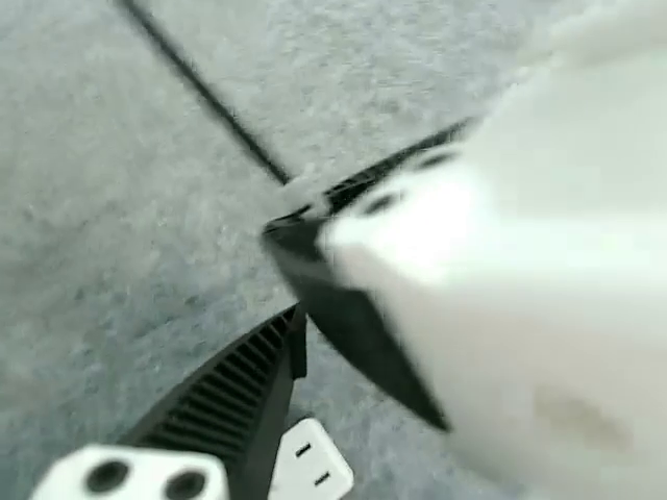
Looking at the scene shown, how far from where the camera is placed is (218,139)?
26.2 cm

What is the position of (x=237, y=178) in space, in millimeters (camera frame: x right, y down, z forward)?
(-51, -38, 250)

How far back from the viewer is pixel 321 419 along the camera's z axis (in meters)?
0.198

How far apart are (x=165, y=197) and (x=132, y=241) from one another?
1.11 inches

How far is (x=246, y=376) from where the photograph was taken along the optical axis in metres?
0.100

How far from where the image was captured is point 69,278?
0.752 feet

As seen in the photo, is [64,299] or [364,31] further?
[364,31]

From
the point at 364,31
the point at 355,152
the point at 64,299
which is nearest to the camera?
the point at 64,299

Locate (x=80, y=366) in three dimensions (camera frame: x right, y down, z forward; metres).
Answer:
(-0.112, 0.052, 0.211)

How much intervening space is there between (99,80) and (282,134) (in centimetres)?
12.0

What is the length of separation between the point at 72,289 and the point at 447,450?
186 mm

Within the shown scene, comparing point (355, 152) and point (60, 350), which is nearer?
point (60, 350)

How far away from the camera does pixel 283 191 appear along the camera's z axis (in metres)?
0.246

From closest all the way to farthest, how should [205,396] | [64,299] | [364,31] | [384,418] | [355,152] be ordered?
[205,396] < [384,418] < [64,299] < [355,152] < [364,31]

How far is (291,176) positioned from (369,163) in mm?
42

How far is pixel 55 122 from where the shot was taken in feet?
0.890

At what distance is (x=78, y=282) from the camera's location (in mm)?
228

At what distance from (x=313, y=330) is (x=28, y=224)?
0.520 ft

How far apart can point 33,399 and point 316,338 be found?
0.125 metres

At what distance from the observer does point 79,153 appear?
26.1cm

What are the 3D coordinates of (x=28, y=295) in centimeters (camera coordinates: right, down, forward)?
(-14.6, 2.2, 22.6)

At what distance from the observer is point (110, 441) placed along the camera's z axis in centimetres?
19.6

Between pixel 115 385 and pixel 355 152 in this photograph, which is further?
pixel 355 152
